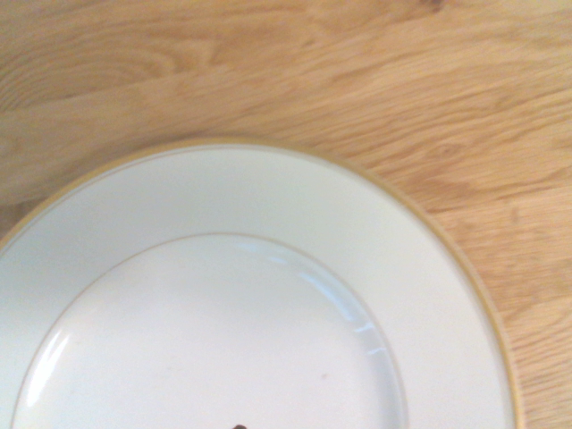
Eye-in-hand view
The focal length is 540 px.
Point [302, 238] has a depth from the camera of 0.24 meters.
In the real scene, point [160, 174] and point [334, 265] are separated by 0.09 meters, point to point.
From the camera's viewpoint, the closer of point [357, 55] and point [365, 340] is point [365, 340].
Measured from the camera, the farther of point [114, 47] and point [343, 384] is point [114, 47].
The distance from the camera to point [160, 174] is 0.24 meters.
